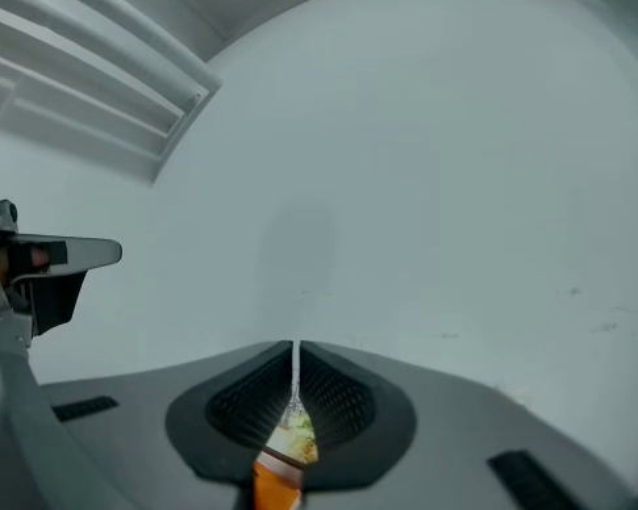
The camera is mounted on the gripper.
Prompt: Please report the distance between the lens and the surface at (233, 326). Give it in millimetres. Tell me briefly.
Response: 476 millimeters from the camera.

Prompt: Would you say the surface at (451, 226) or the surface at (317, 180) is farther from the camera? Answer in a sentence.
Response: The surface at (317, 180) is deeper.

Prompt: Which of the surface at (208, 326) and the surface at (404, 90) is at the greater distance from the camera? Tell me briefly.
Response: Looks like the surface at (208, 326).

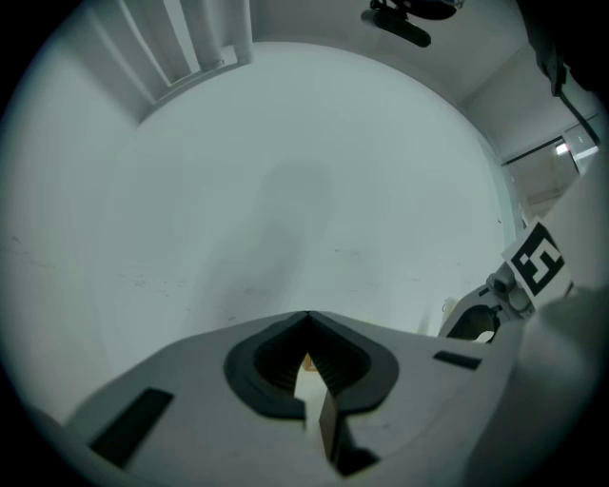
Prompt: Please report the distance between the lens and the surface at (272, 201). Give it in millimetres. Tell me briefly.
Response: 352 millimeters from the camera.

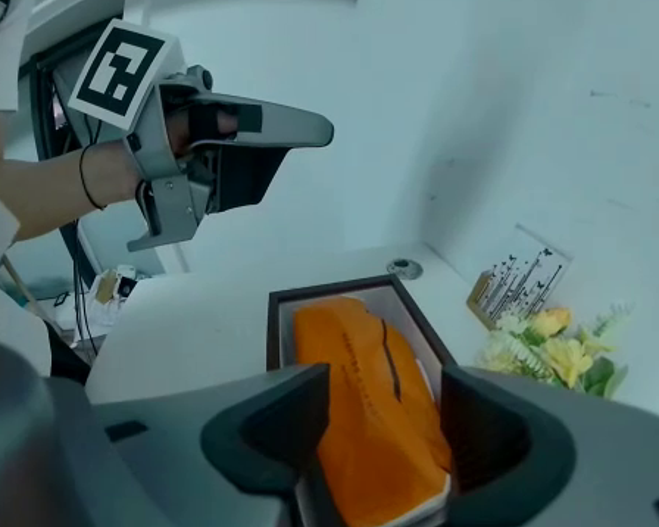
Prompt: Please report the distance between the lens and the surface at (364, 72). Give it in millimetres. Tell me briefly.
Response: 555 millimeters from the camera.

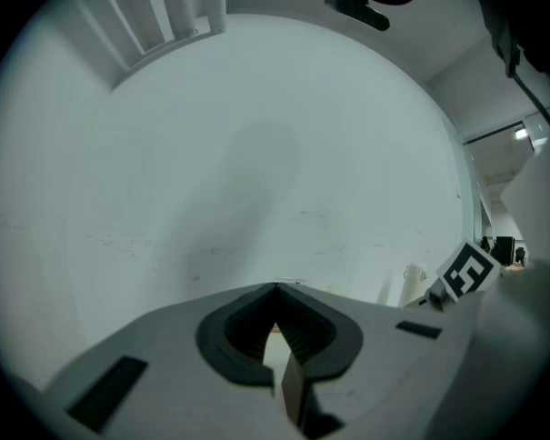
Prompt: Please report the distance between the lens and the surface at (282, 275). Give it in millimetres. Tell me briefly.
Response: 336 millimeters from the camera.

